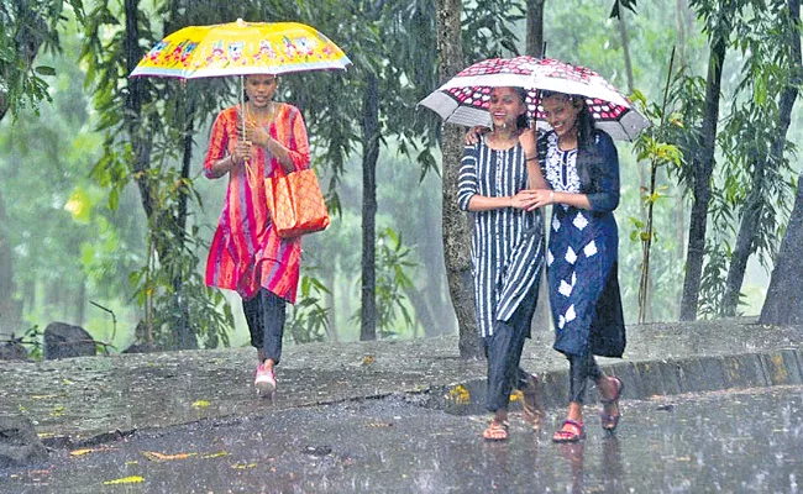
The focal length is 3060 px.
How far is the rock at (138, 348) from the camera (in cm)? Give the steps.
Endpoints: (122, 351), (160, 350)
Real size ~ 36.2 cm
Size in the image = sqrt((160 - 122)**2 + (351 - 350)**2) = 38 px
Depth = focal length * real size / size in the image = 3060 * 36.2 / 38 = 2915.1 cm
